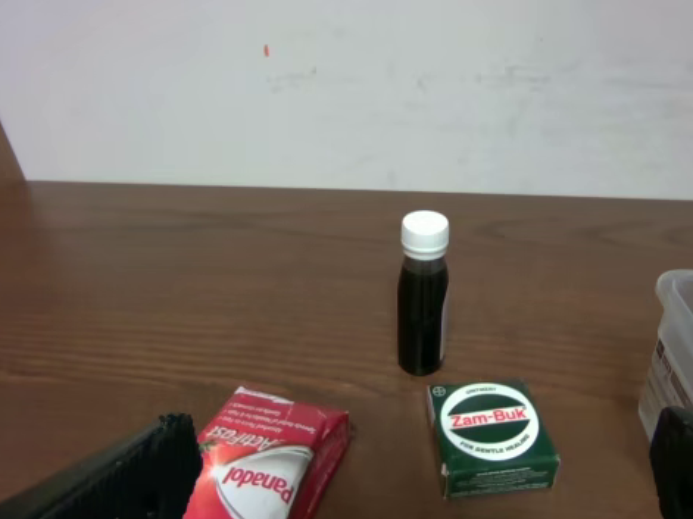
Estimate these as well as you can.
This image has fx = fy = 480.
Q1. If the camera pans right, will the green Zam-Buk box @ (500, 457) drift toward the middle of the frame?
A1. yes

Q2. If this photo were printed as a transparency, would the green Zam-Buk box @ (500, 457) appear on the right or left when viewed face-up?
A2. right

Q3. Held up at the same distance, which would hide a larger area of the wall behind it, the green Zam-Buk box @ (500, 457) or the white cap @ (425, 227)?
A3. the green Zam-Buk box

